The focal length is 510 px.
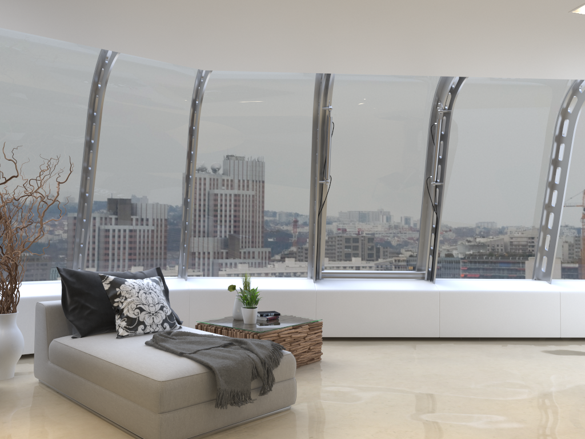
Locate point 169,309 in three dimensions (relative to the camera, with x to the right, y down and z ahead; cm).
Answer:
(-108, 79, 442)

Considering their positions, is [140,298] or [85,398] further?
[140,298]

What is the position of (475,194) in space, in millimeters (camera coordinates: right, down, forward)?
(2371, -329, 6561)

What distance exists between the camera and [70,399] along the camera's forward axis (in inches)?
153

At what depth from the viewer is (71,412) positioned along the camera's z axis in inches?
143

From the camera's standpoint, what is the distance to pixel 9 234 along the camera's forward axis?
449 cm

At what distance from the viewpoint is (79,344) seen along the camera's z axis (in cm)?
389

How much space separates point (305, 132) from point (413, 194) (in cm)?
162

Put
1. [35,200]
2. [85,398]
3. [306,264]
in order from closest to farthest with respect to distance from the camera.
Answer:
[85,398] → [35,200] → [306,264]

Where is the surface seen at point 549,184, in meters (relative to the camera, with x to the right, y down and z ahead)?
(3.32, -0.45, 6.54)

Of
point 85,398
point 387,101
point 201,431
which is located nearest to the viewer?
point 201,431

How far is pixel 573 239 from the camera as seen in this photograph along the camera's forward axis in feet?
22.2

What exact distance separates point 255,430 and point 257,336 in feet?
4.12

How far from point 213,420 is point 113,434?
0.65 meters

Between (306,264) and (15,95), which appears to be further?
(306,264)

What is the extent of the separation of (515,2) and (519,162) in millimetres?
3380

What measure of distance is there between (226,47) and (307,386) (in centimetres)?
299

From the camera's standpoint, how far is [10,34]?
186 inches

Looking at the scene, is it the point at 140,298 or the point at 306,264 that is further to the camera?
the point at 306,264

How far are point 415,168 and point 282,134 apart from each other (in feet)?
5.72

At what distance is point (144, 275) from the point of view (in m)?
4.72

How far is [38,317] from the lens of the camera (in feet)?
14.2

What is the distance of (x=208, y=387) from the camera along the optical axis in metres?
3.19
